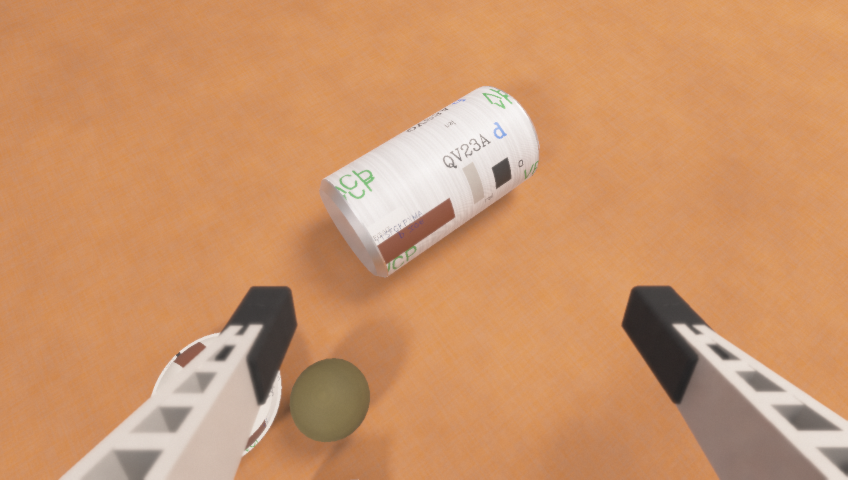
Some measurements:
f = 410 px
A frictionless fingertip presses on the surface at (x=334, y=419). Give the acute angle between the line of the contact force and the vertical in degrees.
37°

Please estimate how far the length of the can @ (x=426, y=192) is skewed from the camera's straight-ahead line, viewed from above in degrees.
51°

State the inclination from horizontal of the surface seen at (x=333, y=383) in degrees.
21°

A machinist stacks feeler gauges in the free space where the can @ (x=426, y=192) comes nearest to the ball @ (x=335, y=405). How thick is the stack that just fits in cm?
4.9cm

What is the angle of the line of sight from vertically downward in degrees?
25°

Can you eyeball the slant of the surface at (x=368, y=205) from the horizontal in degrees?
16°

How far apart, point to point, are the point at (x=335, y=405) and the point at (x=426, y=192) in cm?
11.3cm

